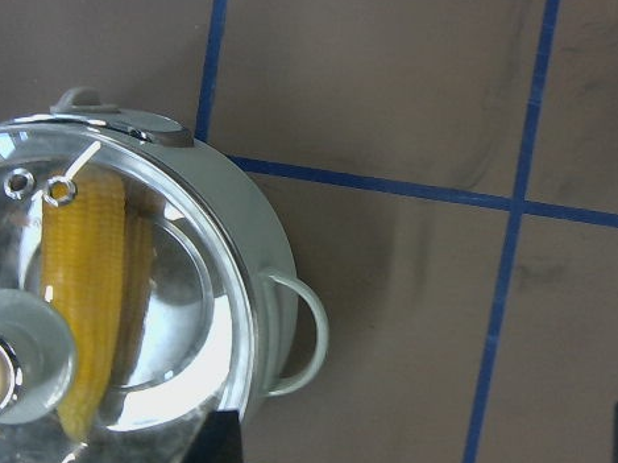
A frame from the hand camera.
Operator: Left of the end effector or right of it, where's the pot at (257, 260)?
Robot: left
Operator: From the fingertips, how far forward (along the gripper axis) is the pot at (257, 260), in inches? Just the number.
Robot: 8
